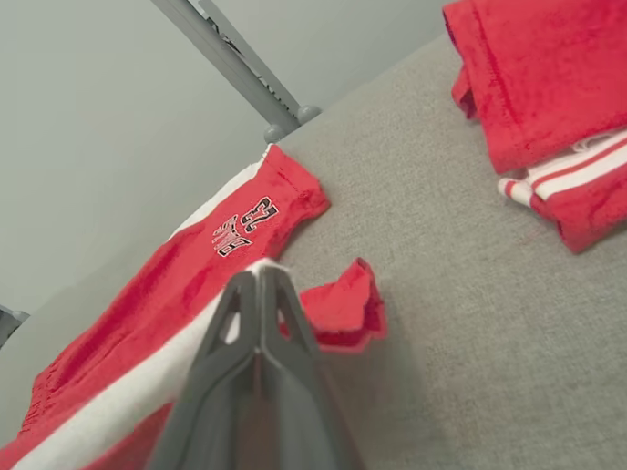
How far away from the viewer does pixel (585, 458) sit in centimeters?
Answer: 16.0
how far away is pixel (605, 302) from pixel (102, 100)
[centimeters]
Answer: 78.9
Is the distance from the camera to pixel (605, 302) smaller than the distance from the camera to pixel (64, 214)? Return a boolean.
Answer: True
How far off is pixel (62, 268) from whoever took this picture in centimeters?
Answer: 106.0
How far into the scene is pixel (274, 4), counting from the camera in centimeters?
Answer: 65.5
Please report the distance between the lens and pixel (351, 384). [centimeters]
Answer: 22.5
Looking at this photo, what's the depth of pixel (102, 100) in centimeters?
Answer: 75.1
